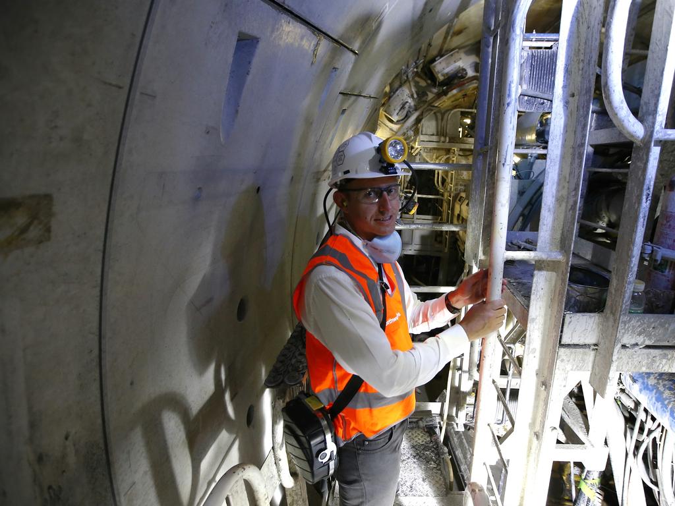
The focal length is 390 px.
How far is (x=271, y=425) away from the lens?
9.43 ft

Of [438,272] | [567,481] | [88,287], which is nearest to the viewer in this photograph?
[88,287]

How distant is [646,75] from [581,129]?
33 cm

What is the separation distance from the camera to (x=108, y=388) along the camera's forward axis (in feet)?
3.82

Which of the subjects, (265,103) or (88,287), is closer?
(88,287)

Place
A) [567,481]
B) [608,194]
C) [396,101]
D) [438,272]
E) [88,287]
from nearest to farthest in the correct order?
1. [88,287]
2. [608,194]
3. [567,481]
4. [396,101]
5. [438,272]

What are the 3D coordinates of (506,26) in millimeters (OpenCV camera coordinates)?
(798, -1068, 1823)

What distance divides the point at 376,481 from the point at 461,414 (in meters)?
1.94

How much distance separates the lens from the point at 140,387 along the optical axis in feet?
4.39

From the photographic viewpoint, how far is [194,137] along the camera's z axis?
128 centimetres

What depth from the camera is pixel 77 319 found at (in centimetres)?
101

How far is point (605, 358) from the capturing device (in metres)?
1.94

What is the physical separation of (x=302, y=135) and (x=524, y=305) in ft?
5.44

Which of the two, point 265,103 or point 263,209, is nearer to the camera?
point 265,103

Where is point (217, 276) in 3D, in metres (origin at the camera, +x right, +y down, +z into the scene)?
(-0.56, 0.11, 1.80)

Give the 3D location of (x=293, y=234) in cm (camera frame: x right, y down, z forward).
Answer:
(-34, -15, 303)

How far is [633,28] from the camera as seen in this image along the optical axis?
2686mm

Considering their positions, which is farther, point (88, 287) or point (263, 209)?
point (263, 209)

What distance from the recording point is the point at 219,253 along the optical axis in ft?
5.85

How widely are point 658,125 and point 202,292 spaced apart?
2.07m

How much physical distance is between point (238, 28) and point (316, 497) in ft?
12.3

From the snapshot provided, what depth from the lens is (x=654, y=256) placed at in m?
2.00

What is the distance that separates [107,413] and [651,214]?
319 centimetres
